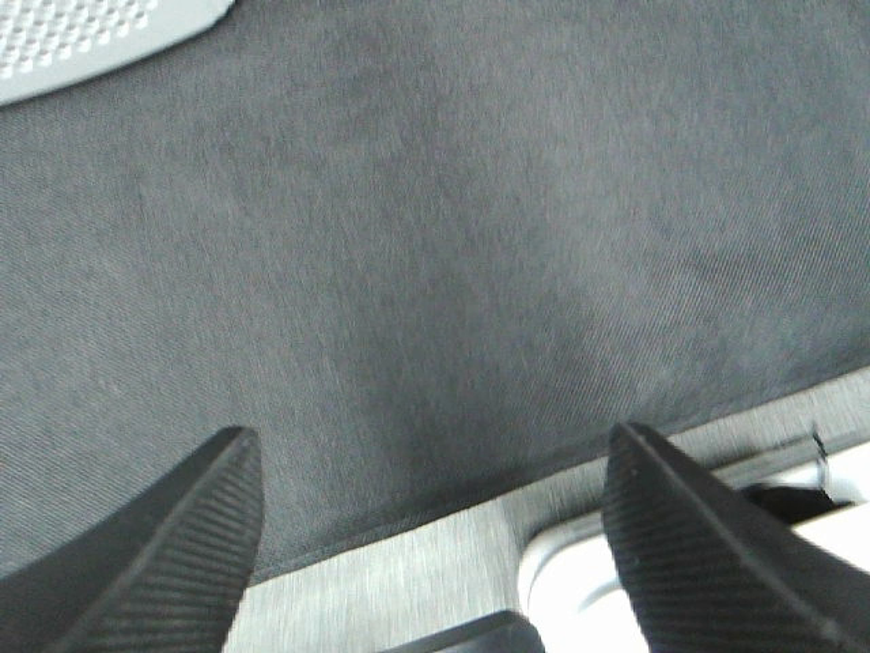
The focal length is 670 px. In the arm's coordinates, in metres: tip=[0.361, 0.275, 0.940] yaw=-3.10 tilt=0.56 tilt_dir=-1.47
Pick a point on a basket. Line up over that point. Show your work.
Basket: at (95, 33)
Where the gripper would land: (437, 443)
Offset right in the image ≈ -0.175 m
Offset up in the image ≈ 0.200 m
Image right, in the arm's axes = (cos(yaw), sin(yaw)) = (cos(-3.10), sin(-3.10)) = (-0.999, -0.042)
Image up, in the arm's axes = (-sin(yaw), cos(yaw)) = (0.042, -0.999)
Move = offset right · image right + offset up · image up = -0.175 · (-0.999, -0.042) + 0.200 · (0.042, -0.999) = (0.183, -0.192) m
New position = tip + move = (0.361, 0.275) + (0.183, -0.192) = (0.544, 0.083) m
Length of the move = √(0.183² + (-0.192)²) = 0.265 m
Lined up already (within 0.02 m)? 0.265 ≥ 0.02, so no
